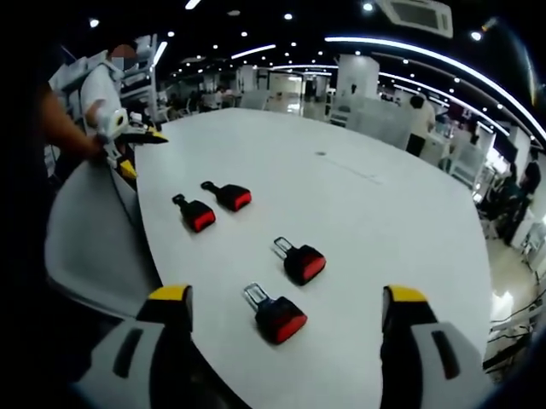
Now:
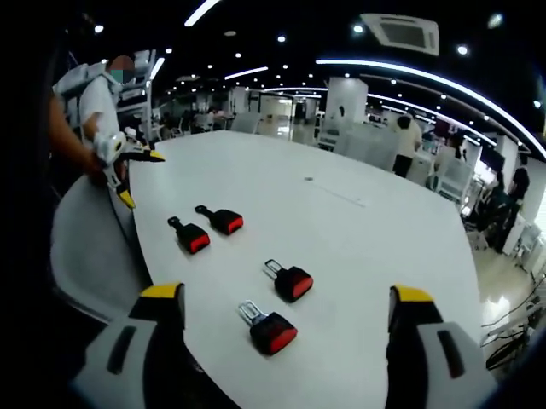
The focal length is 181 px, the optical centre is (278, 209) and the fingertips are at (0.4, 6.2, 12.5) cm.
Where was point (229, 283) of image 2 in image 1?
[235, 263]
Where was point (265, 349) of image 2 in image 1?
[272, 338]
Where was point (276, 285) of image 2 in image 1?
[286, 265]
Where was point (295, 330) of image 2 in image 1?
[305, 316]
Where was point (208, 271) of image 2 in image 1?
[214, 250]
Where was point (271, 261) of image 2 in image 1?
[281, 238]
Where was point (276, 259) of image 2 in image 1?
[286, 237]
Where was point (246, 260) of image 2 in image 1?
[255, 237]
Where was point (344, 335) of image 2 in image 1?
[356, 323]
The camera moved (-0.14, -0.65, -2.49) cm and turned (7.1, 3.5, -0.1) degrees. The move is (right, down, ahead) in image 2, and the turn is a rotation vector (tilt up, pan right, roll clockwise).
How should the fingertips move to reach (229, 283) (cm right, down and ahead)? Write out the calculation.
In image 1: (235, 263)
Lens distortion: small
Without the rotation = (235, 263) rotated by (-7.1, -3.5, 0.1) degrees = (221, 290)
Shift in x = 221 - 229 = -8 px, too small to triangulate
Depth ~ 27.4 cm
Right of the camera ~ -8.2 cm
Down from the camera ~ 12.3 cm
Offset = (right, down, depth) - fingertips = (-8.2, 12.3, 27.4) - (0.4, 6.2, 12.5) = (-8.6, 6.1, 14.9) cm
Between the fingers? no
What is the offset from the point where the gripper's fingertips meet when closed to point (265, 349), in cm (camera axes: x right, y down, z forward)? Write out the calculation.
In image 1: (272, 338)
Lens distortion: too large to triangulate
Depth ~ 17.8 cm
Right of the camera ~ -1.6 cm
Down from the camera ~ 17.9 cm
Offset = (right, down, depth) - fingertips = (-1.6, 17.9, 17.8) - (0.4, 6.2, 12.5) = (-2.0, 11.7, 5.3) cm
Between the fingers? no
